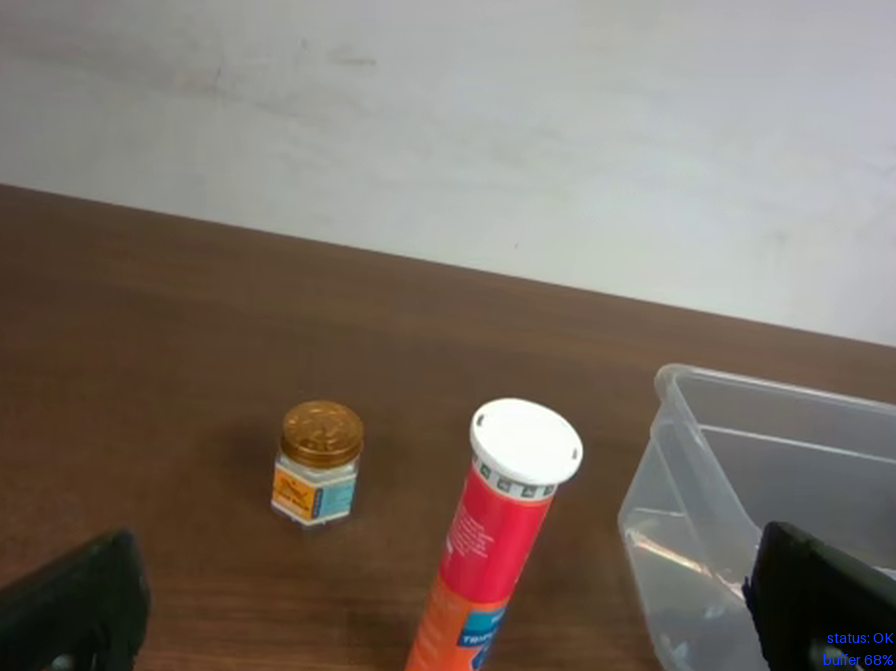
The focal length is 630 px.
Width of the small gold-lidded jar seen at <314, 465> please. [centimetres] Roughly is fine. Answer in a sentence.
I'd say 4 centimeters.
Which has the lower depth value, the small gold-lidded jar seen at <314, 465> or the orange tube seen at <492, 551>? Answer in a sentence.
The orange tube is closer to the camera.
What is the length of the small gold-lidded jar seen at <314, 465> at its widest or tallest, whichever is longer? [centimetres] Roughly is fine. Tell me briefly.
Looks like 6 centimeters.
